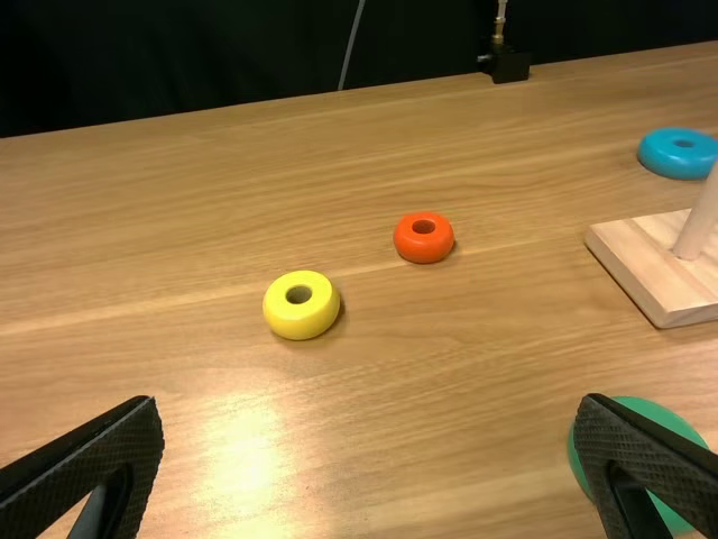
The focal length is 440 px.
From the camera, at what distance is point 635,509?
0.215 feet

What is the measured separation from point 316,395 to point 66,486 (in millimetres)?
189

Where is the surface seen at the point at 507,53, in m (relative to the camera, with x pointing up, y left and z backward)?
(0.266, -0.180, -0.541)

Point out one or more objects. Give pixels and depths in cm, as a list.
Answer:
- peg [698,212]: 25.7 cm

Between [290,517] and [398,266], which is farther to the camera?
[398,266]

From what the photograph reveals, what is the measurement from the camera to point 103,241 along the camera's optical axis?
1.208 feet

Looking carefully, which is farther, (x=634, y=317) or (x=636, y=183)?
(x=636, y=183)

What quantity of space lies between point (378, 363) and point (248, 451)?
0.085m

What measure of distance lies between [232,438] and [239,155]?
32.1cm

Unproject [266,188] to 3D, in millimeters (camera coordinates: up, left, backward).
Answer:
(74, 90, -412)

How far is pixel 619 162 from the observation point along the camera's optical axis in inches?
15.66

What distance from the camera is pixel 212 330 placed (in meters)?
0.285

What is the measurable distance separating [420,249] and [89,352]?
0.746ft

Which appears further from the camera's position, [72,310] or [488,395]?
[72,310]

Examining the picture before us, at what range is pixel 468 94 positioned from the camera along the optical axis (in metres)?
0.539

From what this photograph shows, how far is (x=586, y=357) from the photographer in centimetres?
24.8

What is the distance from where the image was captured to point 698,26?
71.3 centimetres

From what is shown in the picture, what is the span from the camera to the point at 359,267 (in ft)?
1.048
